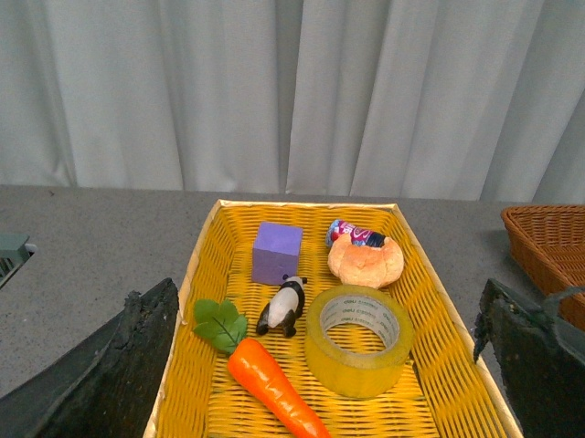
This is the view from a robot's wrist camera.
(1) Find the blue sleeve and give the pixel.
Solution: I don't see the blue sleeve anywhere in the frame.
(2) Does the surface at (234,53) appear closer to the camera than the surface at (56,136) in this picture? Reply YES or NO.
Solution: YES.
